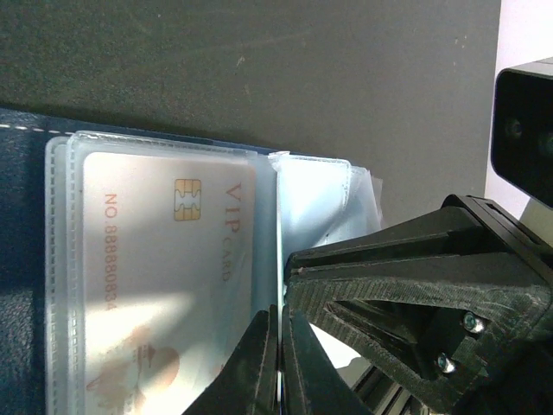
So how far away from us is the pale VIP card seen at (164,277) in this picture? approximately 3.5in
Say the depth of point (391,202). approximately 9.3in
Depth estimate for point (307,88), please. approximately 5.8in
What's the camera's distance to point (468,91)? approximately 15.4in
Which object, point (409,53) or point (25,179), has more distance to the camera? point (409,53)
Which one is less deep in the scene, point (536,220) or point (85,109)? point (85,109)
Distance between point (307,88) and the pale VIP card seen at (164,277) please approximately 4.0in
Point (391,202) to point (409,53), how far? approximately 4.2in
